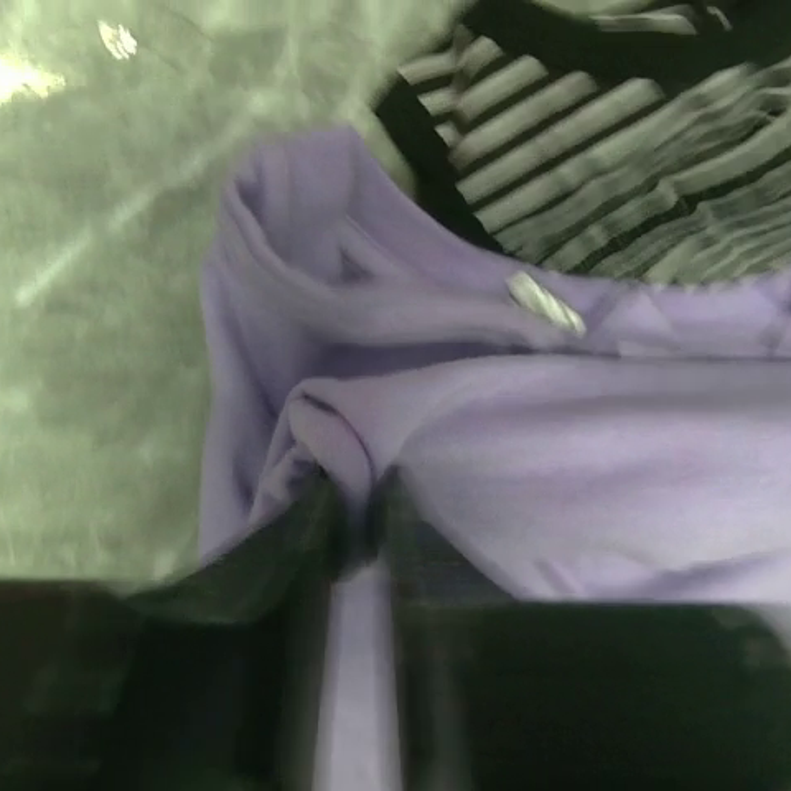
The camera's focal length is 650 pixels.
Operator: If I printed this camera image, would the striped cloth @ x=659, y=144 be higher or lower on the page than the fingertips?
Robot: higher
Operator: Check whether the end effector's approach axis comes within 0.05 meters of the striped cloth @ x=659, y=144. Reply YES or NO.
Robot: NO
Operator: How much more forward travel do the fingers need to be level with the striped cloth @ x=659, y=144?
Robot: 7.6 centimeters
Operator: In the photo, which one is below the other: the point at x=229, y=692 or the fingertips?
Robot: the point at x=229, y=692
